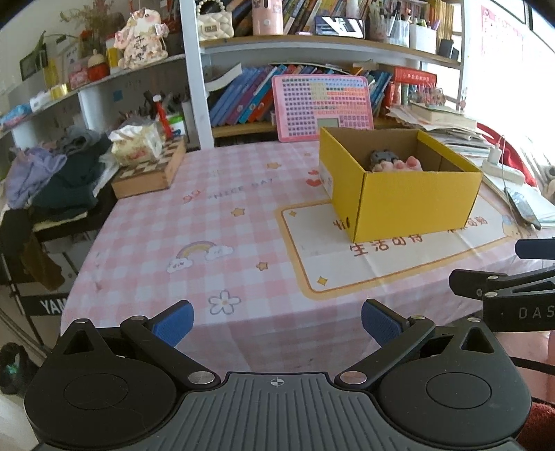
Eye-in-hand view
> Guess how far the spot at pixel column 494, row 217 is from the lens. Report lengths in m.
0.423 m
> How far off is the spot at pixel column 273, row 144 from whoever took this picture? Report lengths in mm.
718 mm
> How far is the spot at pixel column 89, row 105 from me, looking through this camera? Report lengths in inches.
24.6 in
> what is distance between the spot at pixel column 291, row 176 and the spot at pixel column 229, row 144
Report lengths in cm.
32.0 cm
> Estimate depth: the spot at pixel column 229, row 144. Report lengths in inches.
30.2 in
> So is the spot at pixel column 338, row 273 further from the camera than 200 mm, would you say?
yes
